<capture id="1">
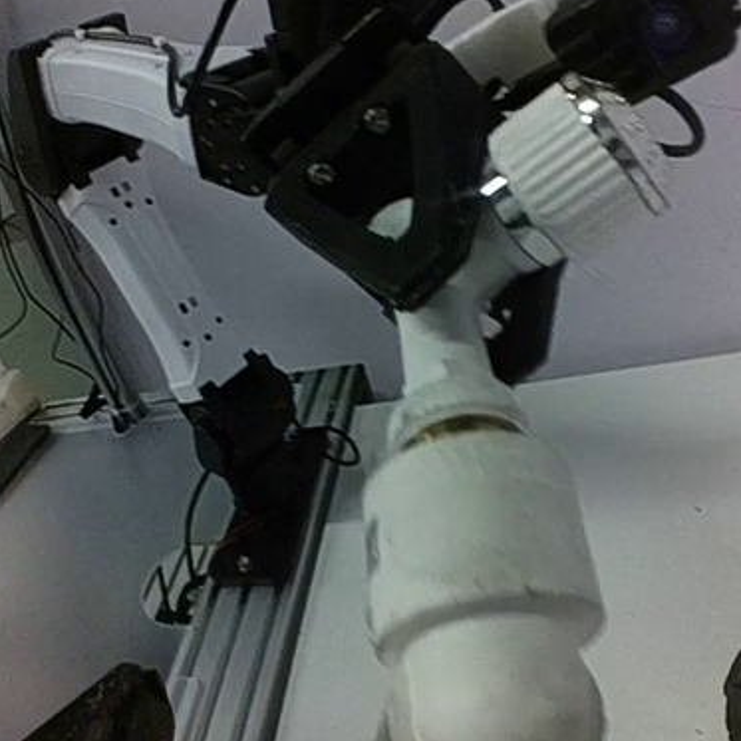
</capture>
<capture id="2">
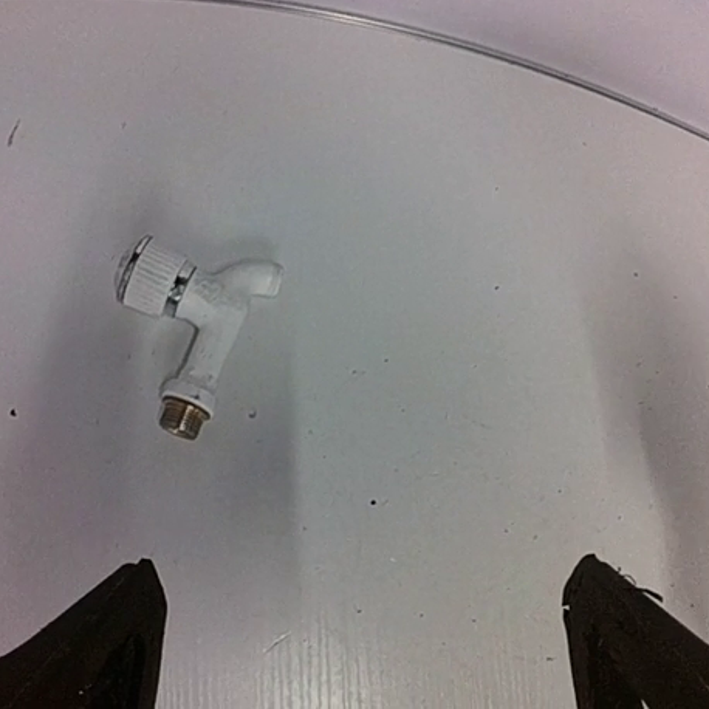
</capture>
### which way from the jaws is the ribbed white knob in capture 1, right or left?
Right.

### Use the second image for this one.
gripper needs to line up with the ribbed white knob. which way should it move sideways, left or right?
Left.

